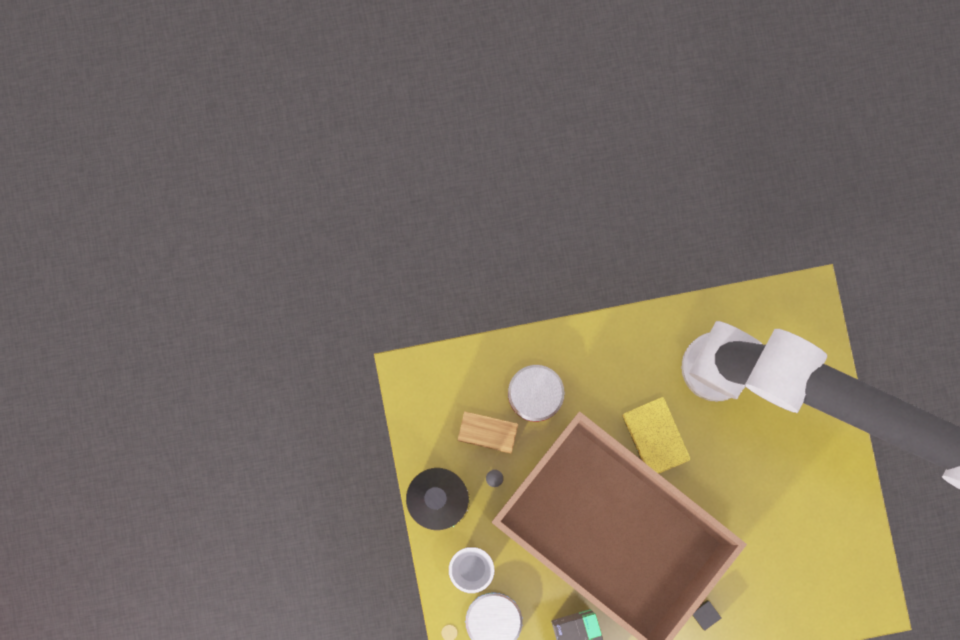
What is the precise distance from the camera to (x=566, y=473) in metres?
2.97

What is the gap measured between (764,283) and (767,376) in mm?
417

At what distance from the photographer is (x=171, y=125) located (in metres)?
3.79

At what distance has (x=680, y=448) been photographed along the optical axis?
2946 mm

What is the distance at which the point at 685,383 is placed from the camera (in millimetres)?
2983

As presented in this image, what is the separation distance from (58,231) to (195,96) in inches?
14.65

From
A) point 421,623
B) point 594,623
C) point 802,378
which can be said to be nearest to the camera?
point 802,378

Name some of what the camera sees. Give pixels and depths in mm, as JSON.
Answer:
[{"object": "block", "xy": [706, 615], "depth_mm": 2915}]

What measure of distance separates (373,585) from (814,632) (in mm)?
1034

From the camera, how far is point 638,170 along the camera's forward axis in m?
3.77

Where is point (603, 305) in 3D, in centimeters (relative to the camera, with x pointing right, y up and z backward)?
(23.7, 2.8, -374.8)

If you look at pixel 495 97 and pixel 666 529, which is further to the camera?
pixel 495 97

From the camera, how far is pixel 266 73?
3.80 metres

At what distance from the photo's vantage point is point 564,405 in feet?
9.78

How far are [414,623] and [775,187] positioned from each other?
1086 millimetres

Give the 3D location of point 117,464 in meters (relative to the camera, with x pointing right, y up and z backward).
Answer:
(-0.692, -0.276, -3.722)

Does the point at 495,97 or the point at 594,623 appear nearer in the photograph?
the point at 594,623

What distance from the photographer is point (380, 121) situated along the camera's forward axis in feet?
12.42
